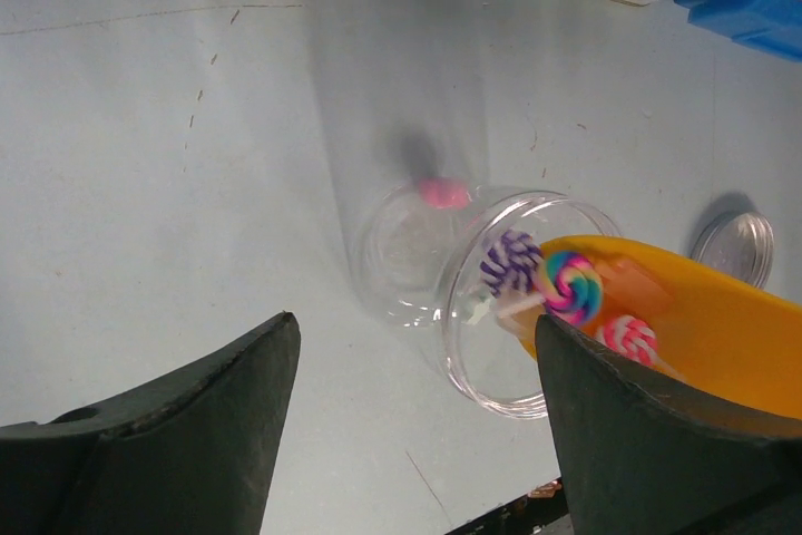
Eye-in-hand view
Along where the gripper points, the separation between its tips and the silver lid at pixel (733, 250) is sixteen centimetres.
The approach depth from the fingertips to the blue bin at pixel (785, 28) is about nineteen centimetres.
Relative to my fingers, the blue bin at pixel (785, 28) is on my right.
